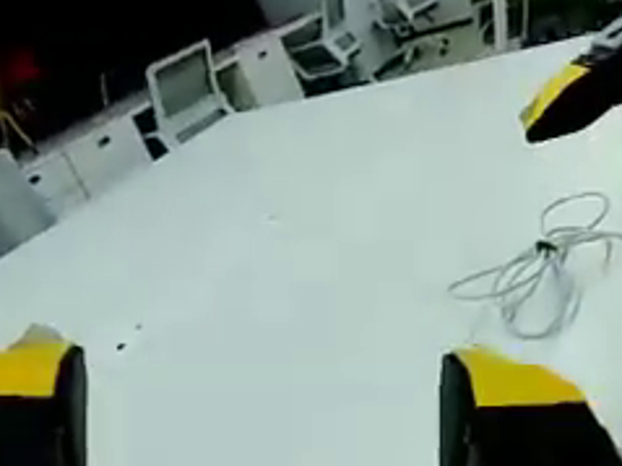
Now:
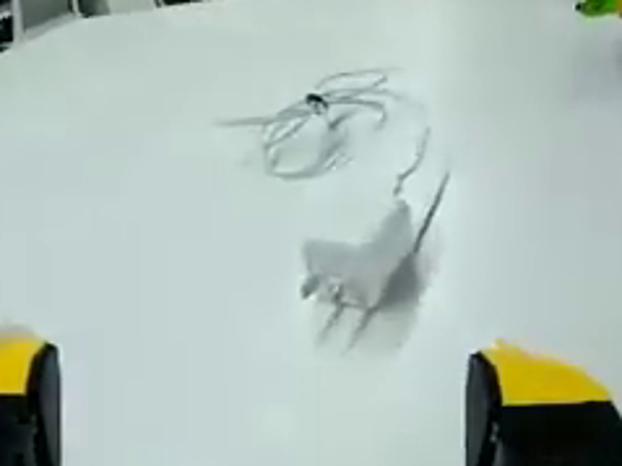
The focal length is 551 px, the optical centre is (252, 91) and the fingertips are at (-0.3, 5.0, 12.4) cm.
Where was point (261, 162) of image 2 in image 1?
[497, 322]
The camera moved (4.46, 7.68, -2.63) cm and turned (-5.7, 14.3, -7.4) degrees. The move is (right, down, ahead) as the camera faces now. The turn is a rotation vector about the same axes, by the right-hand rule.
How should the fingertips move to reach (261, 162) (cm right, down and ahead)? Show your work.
Match in image 1: (497, 322)
Lens distortion: too large to triangulate
Depth ≈ 36.8 cm
Right of the camera = (x - centre x) × depth / focal length = (261 - 252) × 36.8 / 551 = 0.6 cm
Down from the camera = (y - centre y) × depth / focal length = (162 - 91) × 36.8 / 551 = 4.7 cm
Offset = (right, down, depth) - fingertips = (0.6, 4.7, 36.8) - (-0.3, 5.0, 12.4) = (0.9, -0.3, 24.4) cm
Would the fingertips close on that exact spot? no
